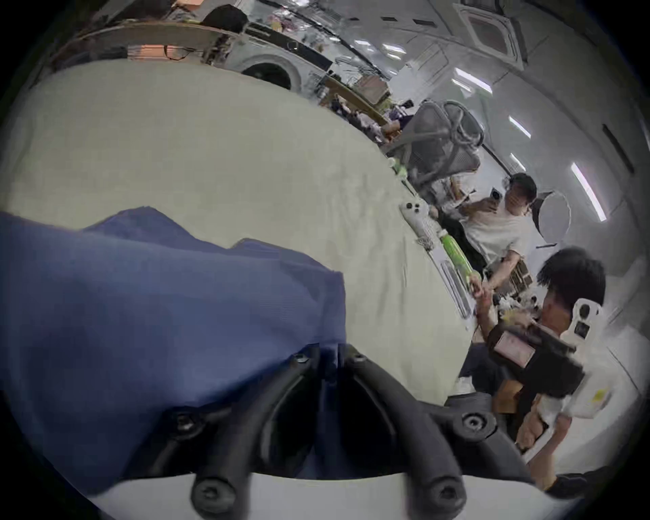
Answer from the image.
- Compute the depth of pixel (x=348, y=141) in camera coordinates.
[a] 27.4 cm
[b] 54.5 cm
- [b]
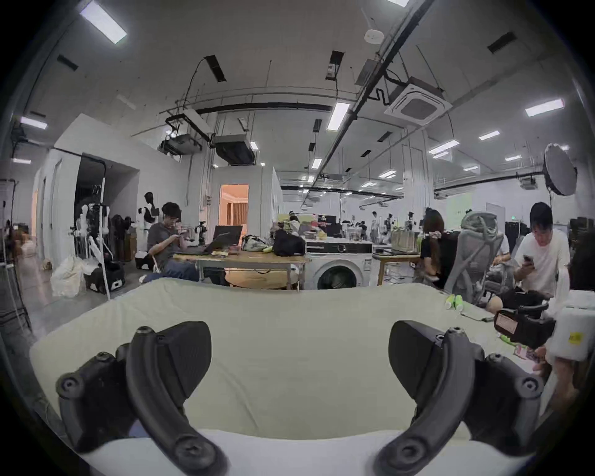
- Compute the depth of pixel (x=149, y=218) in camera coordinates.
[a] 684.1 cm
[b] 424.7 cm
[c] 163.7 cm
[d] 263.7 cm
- [d]
